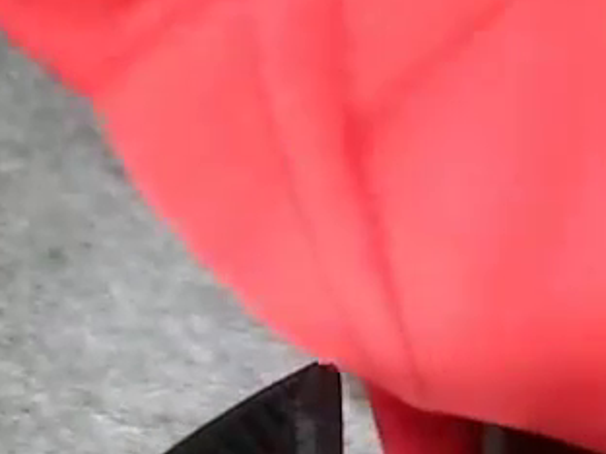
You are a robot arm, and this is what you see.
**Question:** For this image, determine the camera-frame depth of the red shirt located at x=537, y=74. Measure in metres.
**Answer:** Looks like 0.08 metres.

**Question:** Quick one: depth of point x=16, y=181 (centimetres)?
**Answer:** Around 12 centimetres.

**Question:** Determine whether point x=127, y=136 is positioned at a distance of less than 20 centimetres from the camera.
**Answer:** yes

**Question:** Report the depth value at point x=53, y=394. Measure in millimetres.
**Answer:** 150 millimetres, roughly.

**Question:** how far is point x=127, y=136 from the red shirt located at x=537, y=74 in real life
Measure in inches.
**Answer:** I'd say 2 inches.

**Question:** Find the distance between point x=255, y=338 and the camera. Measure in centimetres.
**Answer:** I'd estimate 13 centimetres.

